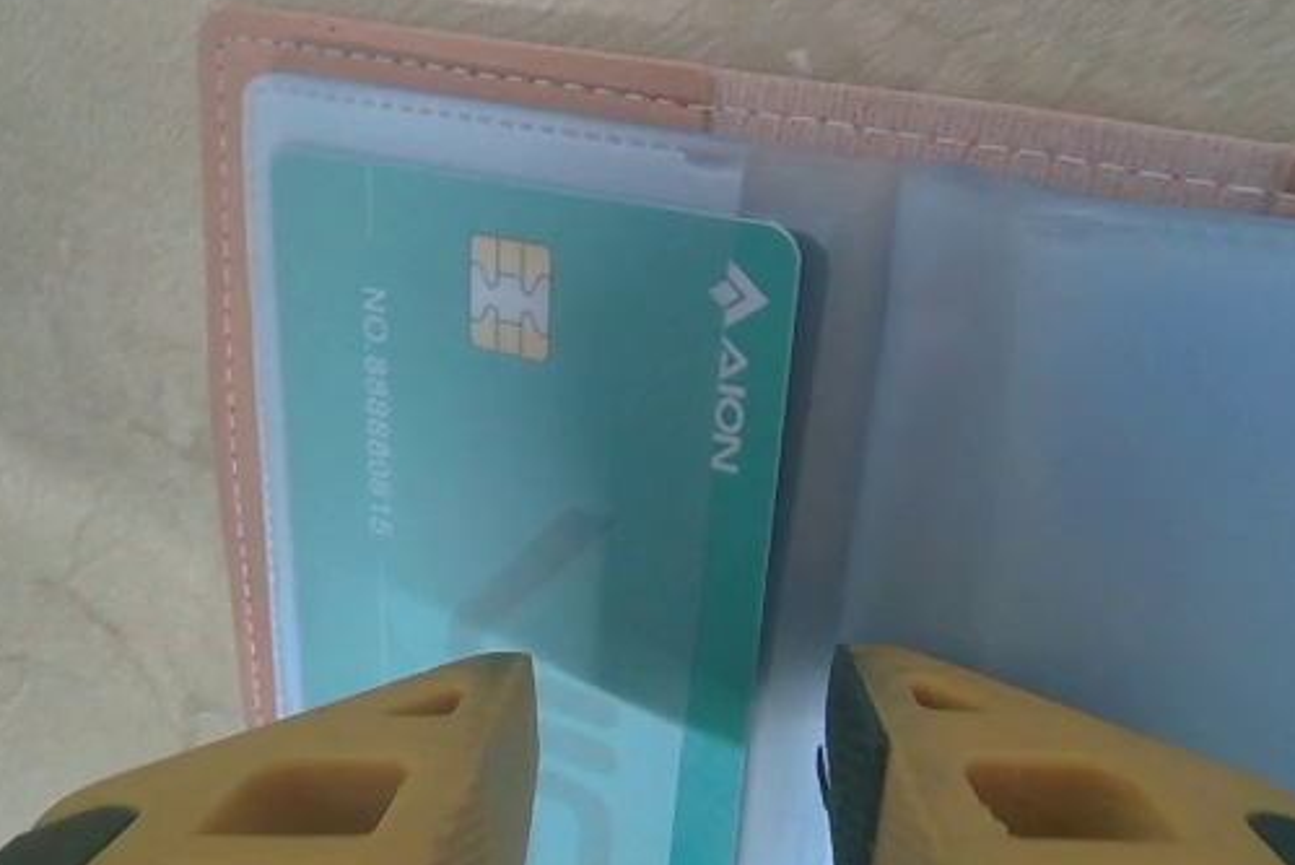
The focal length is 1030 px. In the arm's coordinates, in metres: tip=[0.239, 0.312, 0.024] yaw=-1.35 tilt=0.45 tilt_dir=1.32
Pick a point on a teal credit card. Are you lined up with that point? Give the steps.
Teal credit card: at (533, 463)
Going straight down, the gripper lands at: (714, 660)
Gap right in the image ≈ -0.019 m
Gap up in the image ≈ 0.019 m
Image right, in the arm's axes = (cos(yaw), sin(yaw)) = (cos(-1.35), sin(-1.35)) = (0.219, -0.976)
Image up, in the arm's axes = (-sin(yaw), cos(yaw)) = (0.976, 0.219)
Move = gap right * image right + gap up * image up = -0.019 * (0.219, -0.976) + 0.019 * (0.976, 0.219) = (0.014, 0.023) m
Target = tip + move = (0.239, 0.312) + (0.014, 0.023) = (0.253, 0.335) m
Distance to move = sqrt(0.014^2 + 0.023^2) = 0.027 m
Lined up (within 0.02 m)? 0.027 >= 0.02, so no
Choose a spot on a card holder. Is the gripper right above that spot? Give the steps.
Card holder: at (481, 61)
Going straight down, the gripper lands at: (714, 660)
Gap right in the image ≈ -0.026 m
Gap up in the image ≈ 0.056 m
Image right, in the arm's axes = (cos(yaw), sin(yaw)) = (cos(-1.35), sin(-1.35)) = (0.219, -0.976)
Image up, in the arm's axes = (-sin(yaw), cos(yaw)) = (0.976, 0.219)
Move = gap right * image right + gap up * image up = -0.026 * (0.219, -0.976) + 0.056 * (0.976, 0.219) = (0.049, 0.038) m
Target = tip + move = (0.239, 0.312) + (0.049, 0.038) = (0.288, 0.350) m
Distance to move = sqrt(0.049^2 + 0.038^2) = 0.062 m
Lined up (within 0.02 m)? 0.062 >= 0.02, so no
